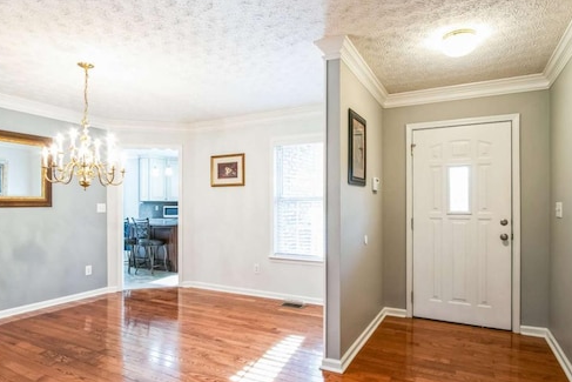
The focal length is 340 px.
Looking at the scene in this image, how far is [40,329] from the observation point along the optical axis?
3365mm

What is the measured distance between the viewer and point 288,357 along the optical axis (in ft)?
8.70

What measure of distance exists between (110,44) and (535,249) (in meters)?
3.95

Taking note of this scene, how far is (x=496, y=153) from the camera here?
10.4ft

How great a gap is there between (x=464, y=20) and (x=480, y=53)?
0.58 metres

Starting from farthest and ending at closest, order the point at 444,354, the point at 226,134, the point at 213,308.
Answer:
the point at 226,134
the point at 213,308
the point at 444,354

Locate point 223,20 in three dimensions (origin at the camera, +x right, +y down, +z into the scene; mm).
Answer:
(-392, -1087, 2234)

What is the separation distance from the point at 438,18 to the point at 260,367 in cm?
270

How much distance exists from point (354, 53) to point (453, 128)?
1441mm

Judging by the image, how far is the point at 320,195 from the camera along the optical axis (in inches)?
163

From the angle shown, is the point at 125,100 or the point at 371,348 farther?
the point at 125,100

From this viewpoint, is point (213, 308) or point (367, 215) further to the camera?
point (213, 308)

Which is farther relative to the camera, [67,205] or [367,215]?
[67,205]

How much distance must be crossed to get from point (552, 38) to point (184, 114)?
154 inches

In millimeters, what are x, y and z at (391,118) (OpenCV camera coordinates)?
(1154, -785, 3654)

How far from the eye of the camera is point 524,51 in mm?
2551

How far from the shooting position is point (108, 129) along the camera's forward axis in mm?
4866

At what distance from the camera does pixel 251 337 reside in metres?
3.07

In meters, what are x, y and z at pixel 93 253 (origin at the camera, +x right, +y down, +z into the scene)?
(-2.56, 0.84, 4.64)

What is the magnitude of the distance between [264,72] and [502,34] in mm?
1867

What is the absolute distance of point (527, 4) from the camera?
1960mm

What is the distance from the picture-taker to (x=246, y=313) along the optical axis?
3.78 m

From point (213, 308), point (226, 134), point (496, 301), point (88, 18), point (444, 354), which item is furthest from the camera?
point (226, 134)
